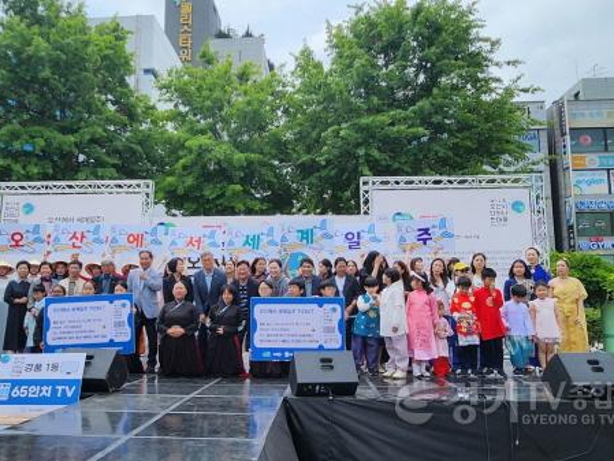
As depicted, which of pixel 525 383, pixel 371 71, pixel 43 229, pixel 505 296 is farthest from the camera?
pixel 371 71

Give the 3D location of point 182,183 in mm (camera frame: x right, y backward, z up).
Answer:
(-2962, -13179, 1106)

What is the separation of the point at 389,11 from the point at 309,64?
229 centimetres

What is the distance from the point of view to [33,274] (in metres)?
8.29

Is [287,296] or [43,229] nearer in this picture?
[287,296]

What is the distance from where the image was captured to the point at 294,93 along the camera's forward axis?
14373 mm

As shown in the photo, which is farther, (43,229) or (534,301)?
(43,229)

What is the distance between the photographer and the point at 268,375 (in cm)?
697

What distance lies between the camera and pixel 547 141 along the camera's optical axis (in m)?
33.6

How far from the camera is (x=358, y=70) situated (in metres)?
13.2

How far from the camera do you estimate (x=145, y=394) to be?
5425 millimetres

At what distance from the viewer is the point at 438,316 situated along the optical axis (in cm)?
699

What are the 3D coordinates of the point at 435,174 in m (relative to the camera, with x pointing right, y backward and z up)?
(2.99, -13.27, 1.31)

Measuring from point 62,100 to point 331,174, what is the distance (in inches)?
266

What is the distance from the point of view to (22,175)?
11994 mm

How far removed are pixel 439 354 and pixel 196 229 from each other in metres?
4.82

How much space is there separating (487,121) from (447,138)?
4.27 ft

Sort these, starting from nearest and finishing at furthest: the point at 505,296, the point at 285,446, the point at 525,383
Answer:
the point at 285,446 < the point at 525,383 < the point at 505,296

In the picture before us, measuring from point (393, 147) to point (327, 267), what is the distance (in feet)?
19.5

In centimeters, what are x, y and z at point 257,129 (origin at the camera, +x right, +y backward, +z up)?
(-126, -1425, 258)

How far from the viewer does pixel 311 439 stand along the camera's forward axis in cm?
503

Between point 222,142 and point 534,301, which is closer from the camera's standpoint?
point 534,301

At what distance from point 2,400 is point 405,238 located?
662 centimetres
